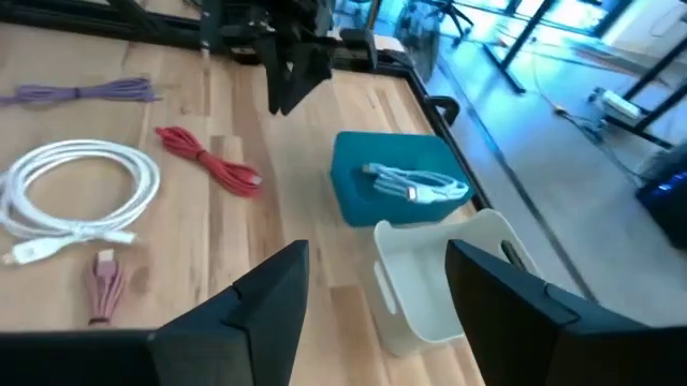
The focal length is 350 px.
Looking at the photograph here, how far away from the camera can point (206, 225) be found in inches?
16.02

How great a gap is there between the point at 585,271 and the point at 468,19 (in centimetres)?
261.1

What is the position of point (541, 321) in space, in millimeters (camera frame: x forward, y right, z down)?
(62, 34, 23)

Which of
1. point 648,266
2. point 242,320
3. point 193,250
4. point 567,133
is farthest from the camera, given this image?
point 567,133

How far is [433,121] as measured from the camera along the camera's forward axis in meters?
0.684

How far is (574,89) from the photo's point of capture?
3298 millimetres

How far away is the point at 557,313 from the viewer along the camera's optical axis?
0.062 meters

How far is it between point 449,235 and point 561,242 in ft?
5.794

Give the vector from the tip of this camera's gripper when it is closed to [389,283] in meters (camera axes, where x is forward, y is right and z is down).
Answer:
(0.234, 0.027, 0.070)

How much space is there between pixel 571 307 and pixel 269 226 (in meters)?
0.394

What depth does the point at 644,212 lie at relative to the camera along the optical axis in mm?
2329

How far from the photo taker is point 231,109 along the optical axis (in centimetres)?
54.2

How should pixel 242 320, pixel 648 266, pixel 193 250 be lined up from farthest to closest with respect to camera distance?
pixel 648 266 → pixel 193 250 → pixel 242 320

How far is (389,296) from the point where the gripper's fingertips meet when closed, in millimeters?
255

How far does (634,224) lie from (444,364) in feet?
8.200

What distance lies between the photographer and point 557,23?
391.2 centimetres

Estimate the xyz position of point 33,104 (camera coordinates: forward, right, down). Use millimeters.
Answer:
(440, -404, -114)

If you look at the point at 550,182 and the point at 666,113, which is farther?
the point at 666,113

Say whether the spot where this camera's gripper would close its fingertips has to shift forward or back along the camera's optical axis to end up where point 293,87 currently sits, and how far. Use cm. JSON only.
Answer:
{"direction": "forward", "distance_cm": 26.2}

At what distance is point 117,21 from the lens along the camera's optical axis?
1.865 ft

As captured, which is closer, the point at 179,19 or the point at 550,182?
the point at 179,19

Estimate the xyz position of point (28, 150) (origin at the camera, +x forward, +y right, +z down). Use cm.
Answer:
(39.9, -37.3, -5.0)

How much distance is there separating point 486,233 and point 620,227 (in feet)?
7.441

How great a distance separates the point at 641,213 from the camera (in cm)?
230.7

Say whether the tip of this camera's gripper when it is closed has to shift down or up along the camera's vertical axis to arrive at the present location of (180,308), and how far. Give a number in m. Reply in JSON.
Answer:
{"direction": "down", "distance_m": 0.095}

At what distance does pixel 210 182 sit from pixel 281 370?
0.406 m
